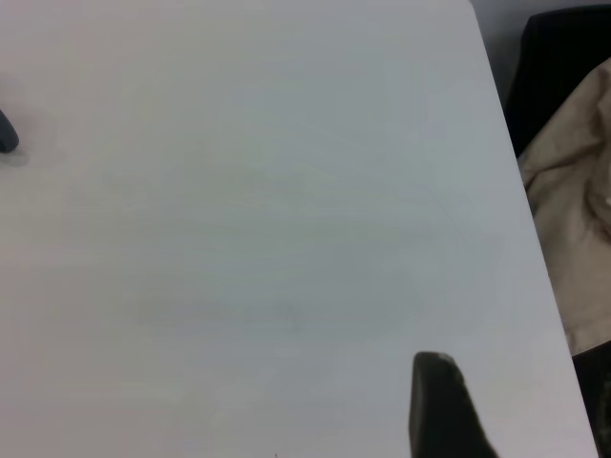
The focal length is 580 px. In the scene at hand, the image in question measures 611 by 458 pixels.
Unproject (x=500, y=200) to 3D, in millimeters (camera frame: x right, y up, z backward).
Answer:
(200, 33, -582)

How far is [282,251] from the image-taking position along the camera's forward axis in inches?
21.02

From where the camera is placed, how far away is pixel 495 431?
467mm

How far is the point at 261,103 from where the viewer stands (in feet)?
2.036

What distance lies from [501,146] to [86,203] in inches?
16.64

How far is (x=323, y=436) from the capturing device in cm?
45.4

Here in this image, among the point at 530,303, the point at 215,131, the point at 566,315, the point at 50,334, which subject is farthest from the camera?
the point at 566,315

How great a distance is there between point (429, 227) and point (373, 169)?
0.272 feet

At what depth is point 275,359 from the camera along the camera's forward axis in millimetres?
483

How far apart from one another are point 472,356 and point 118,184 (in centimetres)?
35.8

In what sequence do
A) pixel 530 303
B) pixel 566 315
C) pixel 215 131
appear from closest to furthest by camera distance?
1. pixel 530 303
2. pixel 215 131
3. pixel 566 315

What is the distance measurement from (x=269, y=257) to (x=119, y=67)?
11.02 inches

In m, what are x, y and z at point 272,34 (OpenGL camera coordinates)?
(-0.032, 0.230, -0.674)

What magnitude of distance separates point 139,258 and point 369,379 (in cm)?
22.7

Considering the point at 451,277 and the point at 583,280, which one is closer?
the point at 451,277

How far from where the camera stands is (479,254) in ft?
1.800

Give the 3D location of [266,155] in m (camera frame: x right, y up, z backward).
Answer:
(-0.034, 0.080, -0.588)

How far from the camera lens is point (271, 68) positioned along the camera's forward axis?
647mm

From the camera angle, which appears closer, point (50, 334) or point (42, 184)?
point (50, 334)

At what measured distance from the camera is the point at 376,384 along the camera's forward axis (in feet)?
1.571

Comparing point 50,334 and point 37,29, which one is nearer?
point 50,334

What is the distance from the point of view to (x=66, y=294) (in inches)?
19.62

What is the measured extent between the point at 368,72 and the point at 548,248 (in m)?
0.304
